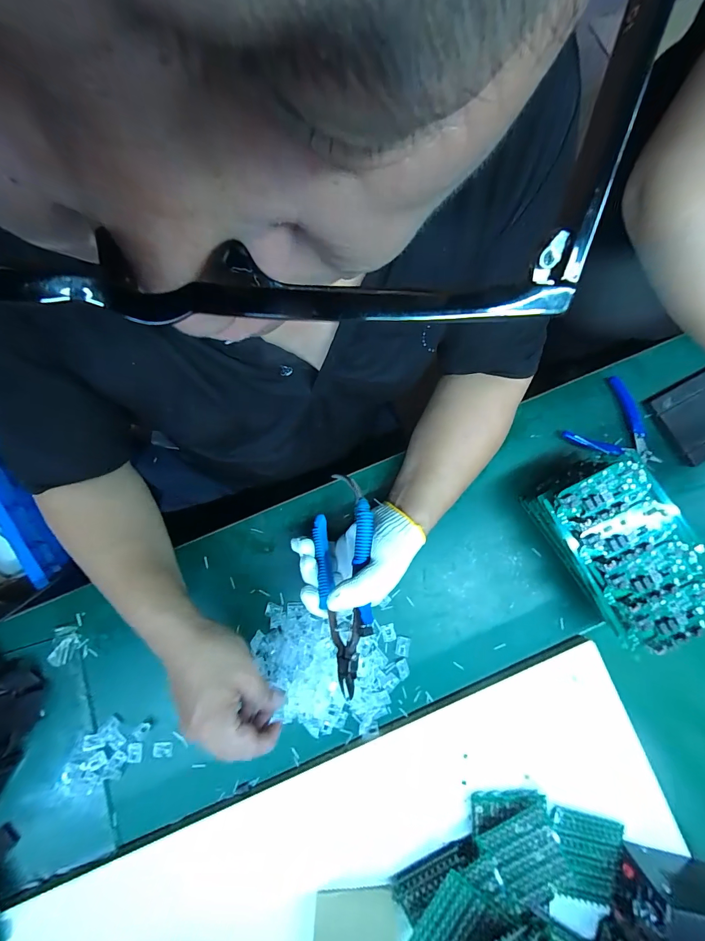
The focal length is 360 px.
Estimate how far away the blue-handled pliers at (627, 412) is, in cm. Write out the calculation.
Edges: (559, 435), (646, 435)
Real size across the view ≈ 11.3 cm
Apparent size = 646 − 559 = 87 px
Distance from the camera = focal length × real size ÷ apparent size = 360 × 11.3 ÷ 87 = 46.8 cm
